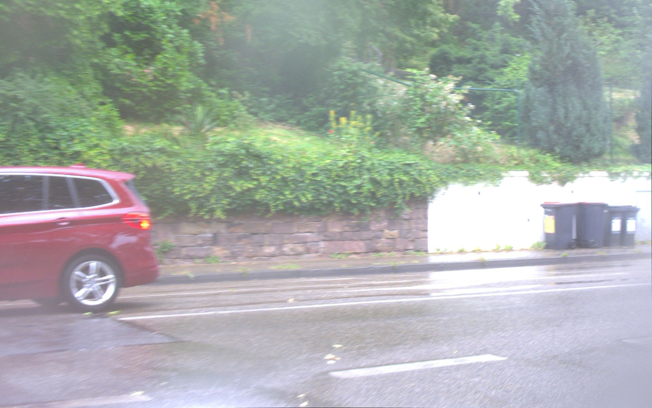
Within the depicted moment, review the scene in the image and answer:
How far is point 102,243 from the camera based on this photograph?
12529mm

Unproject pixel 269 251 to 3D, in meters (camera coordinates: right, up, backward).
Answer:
(-1.04, -0.98, -22.20)

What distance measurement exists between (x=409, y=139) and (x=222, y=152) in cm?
532

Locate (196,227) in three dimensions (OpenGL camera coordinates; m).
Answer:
(-2.36, -0.51, -21.50)

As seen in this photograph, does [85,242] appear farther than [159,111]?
No

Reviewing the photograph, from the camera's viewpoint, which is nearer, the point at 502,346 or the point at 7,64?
the point at 502,346

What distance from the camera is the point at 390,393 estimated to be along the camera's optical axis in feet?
25.9

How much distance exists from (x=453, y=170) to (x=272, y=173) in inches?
173

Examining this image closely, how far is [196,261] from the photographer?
21476 mm

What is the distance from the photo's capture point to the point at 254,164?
21.7m

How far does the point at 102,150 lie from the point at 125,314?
8.41 metres

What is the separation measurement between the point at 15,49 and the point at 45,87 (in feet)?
9.30

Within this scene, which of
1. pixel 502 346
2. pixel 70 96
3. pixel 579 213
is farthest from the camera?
pixel 579 213

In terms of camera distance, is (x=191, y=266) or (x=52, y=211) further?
(x=191, y=266)

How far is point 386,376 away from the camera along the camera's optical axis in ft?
28.0

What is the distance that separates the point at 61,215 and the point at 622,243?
1683 cm

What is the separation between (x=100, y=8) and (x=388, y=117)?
735cm

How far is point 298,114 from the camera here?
28343mm

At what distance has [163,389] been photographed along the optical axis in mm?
8157

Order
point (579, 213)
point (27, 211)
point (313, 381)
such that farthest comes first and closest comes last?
point (579, 213)
point (27, 211)
point (313, 381)

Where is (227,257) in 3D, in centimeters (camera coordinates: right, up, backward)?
(-181, -107, -2171)

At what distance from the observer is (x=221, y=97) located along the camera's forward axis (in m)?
26.1

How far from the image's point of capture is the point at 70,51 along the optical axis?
24011mm
